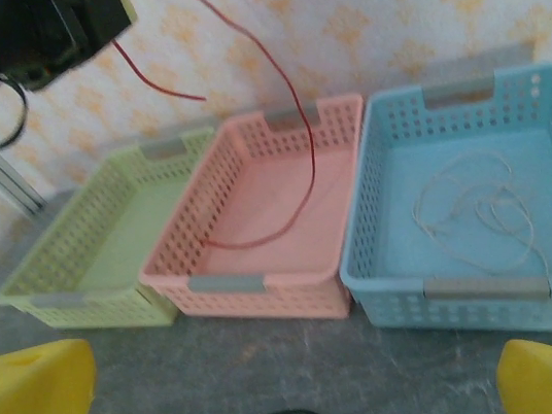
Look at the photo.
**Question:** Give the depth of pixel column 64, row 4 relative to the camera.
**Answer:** 25.3 cm

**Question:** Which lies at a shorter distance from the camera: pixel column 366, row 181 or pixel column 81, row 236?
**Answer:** Pixel column 366, row 181

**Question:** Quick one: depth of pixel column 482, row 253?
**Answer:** 37.7 cm

